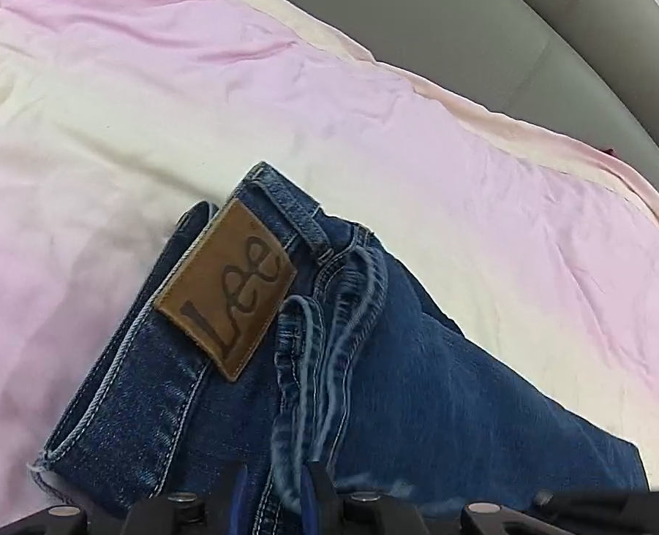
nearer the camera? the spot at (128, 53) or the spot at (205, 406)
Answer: Looks like the spot at (205, 406).
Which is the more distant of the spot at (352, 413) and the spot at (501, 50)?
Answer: I'd go with the spot at (501, 50).
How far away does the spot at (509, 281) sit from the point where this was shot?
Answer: Roughly 56.9 cm from the viewpoint.
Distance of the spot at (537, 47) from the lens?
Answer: Roughly 89.5 cm.
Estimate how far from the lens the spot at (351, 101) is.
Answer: 58.4 cm from the camera.
